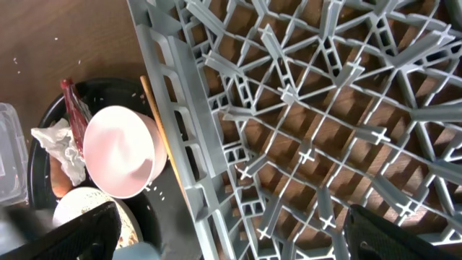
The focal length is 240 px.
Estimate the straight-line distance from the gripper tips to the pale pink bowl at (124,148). 29.9 centimeters
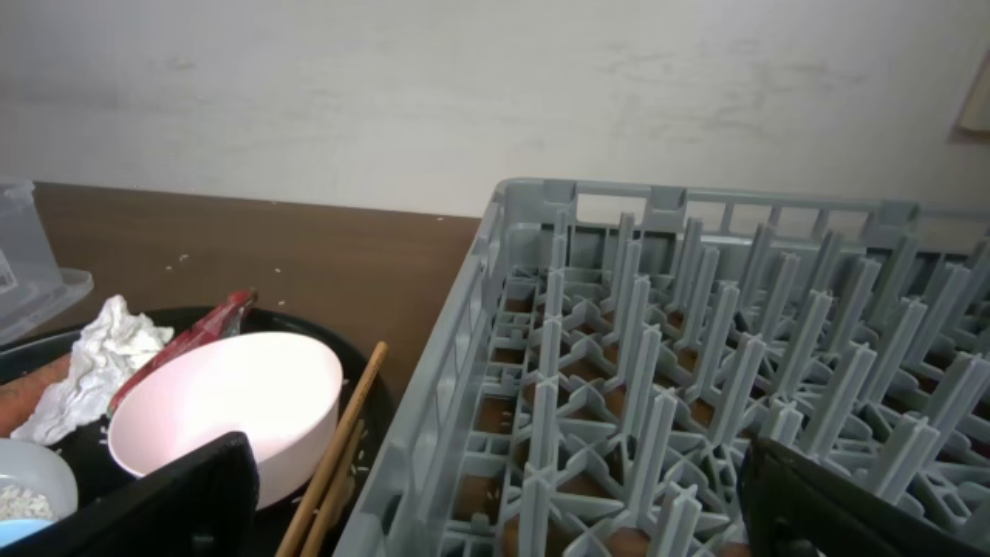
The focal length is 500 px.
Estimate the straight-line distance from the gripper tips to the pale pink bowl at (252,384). 27.9 centimeters
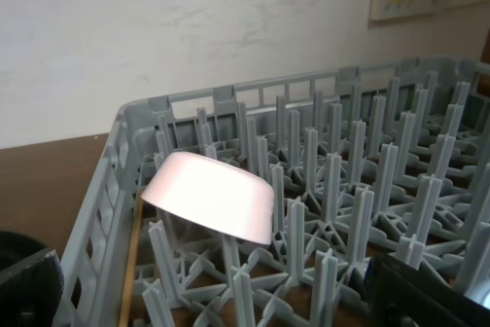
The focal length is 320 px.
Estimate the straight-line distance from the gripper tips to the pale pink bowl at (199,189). 14.2 centimeters
